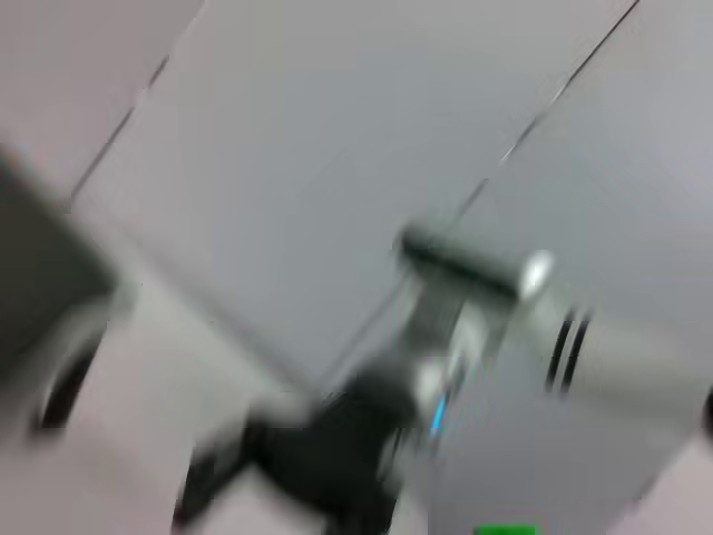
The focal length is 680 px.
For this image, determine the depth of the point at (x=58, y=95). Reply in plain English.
In this image, the depth of the point at (x=58, y=95) is roughly 671 millimeters.

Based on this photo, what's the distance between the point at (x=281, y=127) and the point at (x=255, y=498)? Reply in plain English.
The distance from the point at (x=281, y=127) to the point at (x=255, y=498) is 442 millimeters.

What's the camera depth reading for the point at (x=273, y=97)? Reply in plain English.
The z-distance from the camera to the point at (x=273, y=97) is 817 millimeters.

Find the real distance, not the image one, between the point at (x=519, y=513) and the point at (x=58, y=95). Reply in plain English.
The distance from the point at (x=519, y=513) to the point at (x=58, y=95) is 744 millimeters.

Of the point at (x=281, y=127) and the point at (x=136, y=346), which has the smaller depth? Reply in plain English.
For the point at (x=281, y=127) versus the point at (x=136, y=346), closer to the camera is the point at (x=136, y=346).

